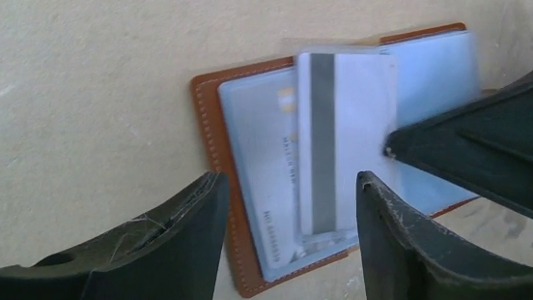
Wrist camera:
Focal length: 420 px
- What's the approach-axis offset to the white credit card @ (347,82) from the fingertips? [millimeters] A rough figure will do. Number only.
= 67
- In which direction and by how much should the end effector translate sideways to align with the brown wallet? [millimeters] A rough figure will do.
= left: 21
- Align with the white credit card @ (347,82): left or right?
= right
